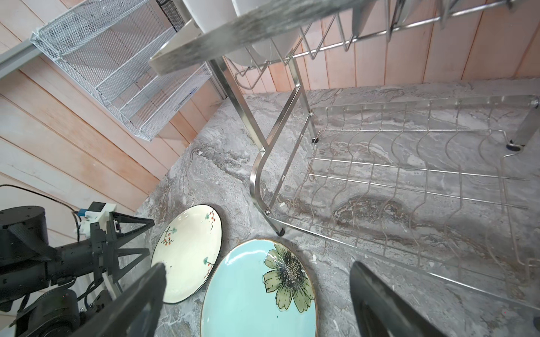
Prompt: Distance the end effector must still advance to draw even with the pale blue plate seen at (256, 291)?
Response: About 13.8 cm.

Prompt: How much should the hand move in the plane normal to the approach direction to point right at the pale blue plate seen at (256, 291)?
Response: 0.6 cm left / 23.7 cm down.

